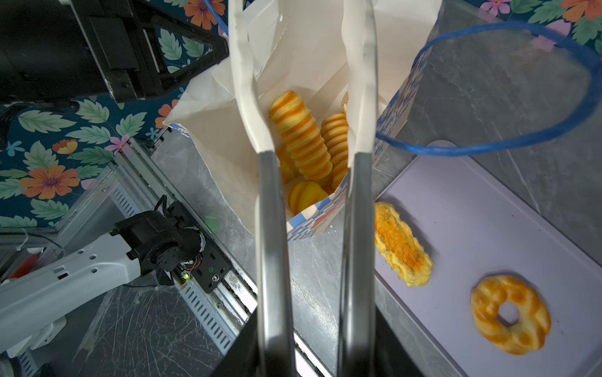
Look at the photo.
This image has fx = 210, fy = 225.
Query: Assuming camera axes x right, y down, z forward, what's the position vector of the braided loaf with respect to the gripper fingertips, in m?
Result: [0.146, 0.044, 0.257]
